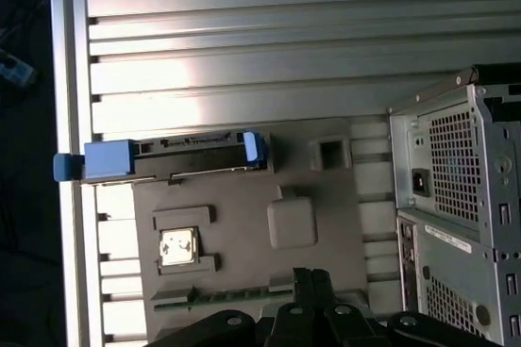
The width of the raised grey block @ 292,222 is 28 mm.
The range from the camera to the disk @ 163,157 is 219 mm.
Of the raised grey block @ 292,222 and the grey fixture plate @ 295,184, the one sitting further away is the grey fixture plate.
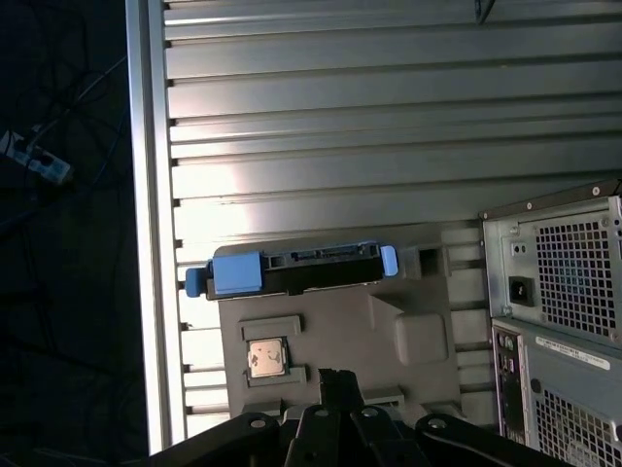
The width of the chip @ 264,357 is 35 mm.
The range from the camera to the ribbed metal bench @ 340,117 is 380 mm.
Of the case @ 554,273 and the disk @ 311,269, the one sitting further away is the case.
